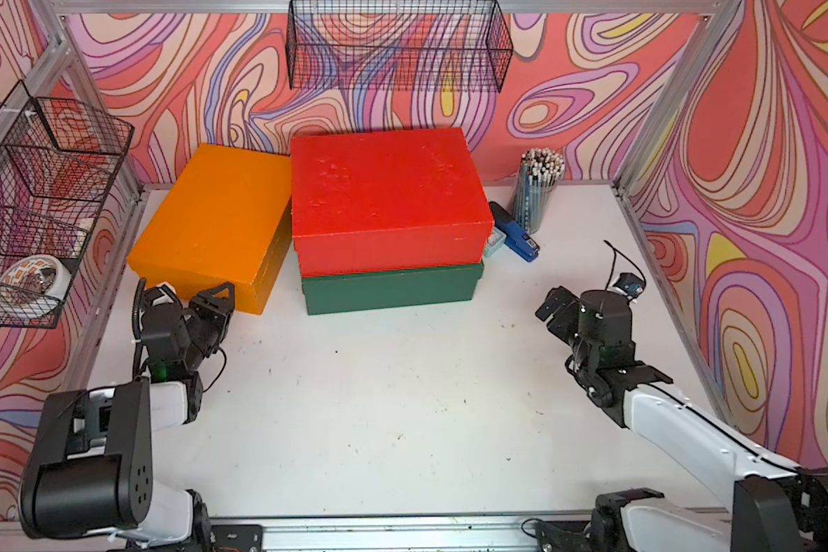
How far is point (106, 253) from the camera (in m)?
1.145
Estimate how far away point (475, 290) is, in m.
1.005
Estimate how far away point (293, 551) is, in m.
0.763
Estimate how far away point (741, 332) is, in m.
0.890
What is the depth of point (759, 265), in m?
0.836
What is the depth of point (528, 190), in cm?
104.0
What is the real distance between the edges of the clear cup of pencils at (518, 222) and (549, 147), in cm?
16.8
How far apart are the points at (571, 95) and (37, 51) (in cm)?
103.7
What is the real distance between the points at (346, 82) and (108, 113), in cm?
51.2
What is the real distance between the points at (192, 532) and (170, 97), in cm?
81.4
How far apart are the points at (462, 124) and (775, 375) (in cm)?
71.9
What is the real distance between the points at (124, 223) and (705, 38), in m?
1.272
